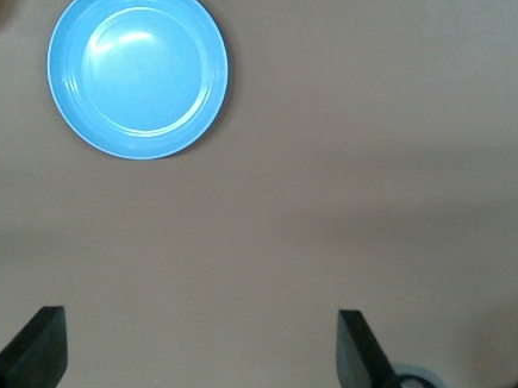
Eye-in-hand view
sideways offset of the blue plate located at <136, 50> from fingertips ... left 99 mm
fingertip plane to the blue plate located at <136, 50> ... 376 mm
